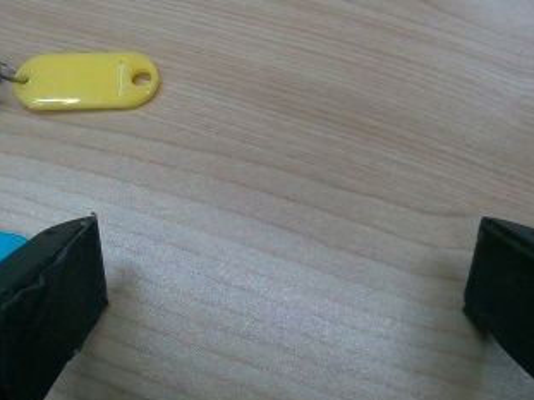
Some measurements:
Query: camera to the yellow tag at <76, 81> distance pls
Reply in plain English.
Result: In camera coordinates, the yellow tag at <76, 81> has a depth of 0.124 m.
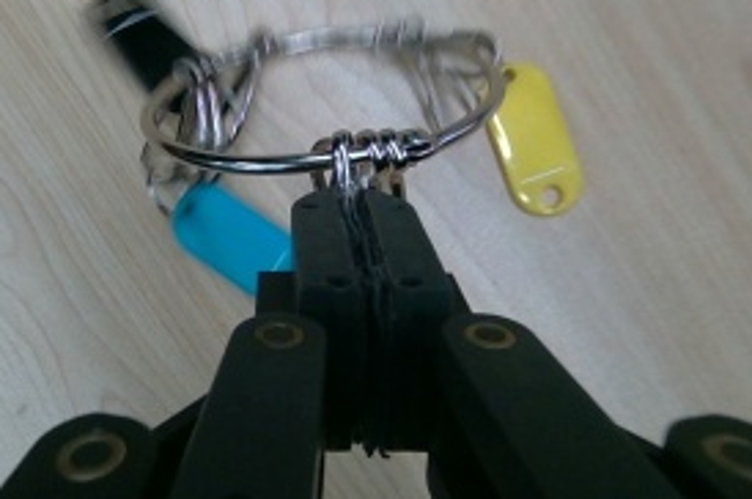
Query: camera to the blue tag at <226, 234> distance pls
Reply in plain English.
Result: In camera coordinates, the blue tag at <226, 234> has a depth of 0.180 m.
